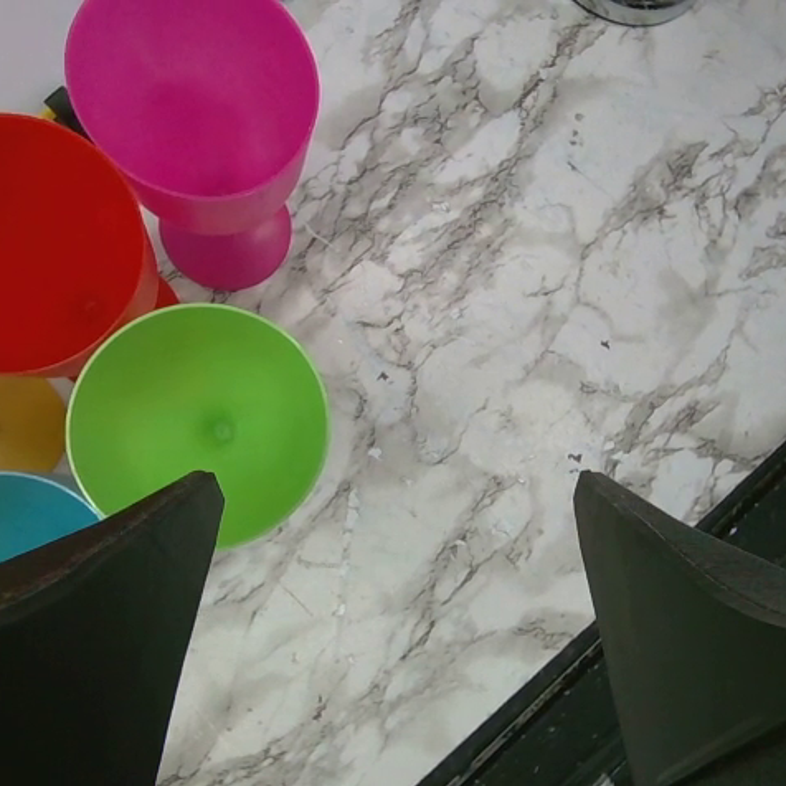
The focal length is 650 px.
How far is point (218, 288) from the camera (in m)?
0.376
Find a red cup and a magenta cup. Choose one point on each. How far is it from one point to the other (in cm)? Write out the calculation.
Red cup: at (22, 255), depth ≈ 25.3 cm
Magenta cup: at (195, 91), depth ≈ 27.6 cm
Offset across the image ≈ 9.7 cm
Depth offset = 27.6 - 25.3 = 2.3 cm
Total distance = √(offset across the image² + depth offset²) = √(9.7² + 2.3²) = 10.0 cm
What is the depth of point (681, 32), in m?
0.464
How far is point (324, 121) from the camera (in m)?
0.397
